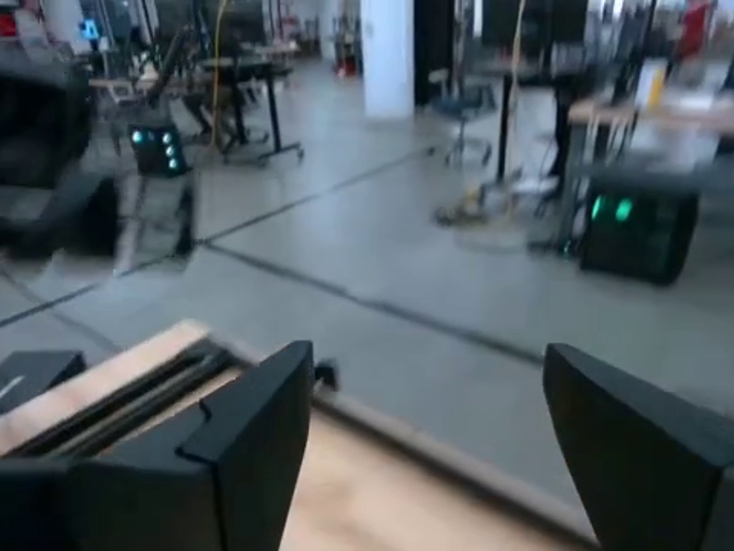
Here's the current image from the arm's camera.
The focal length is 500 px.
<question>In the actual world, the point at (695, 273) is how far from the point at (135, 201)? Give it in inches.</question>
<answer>129.0 in.</answer>
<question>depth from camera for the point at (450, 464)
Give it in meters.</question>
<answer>0.564 m.</answer>
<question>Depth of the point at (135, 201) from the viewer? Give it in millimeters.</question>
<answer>309 mm.</answer>
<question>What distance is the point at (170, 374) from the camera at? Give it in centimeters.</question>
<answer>74.4 cm.</answer>
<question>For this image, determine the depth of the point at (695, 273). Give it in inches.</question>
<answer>112.0 in.</answer>
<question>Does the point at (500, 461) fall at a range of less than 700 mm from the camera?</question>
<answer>No.</answer>
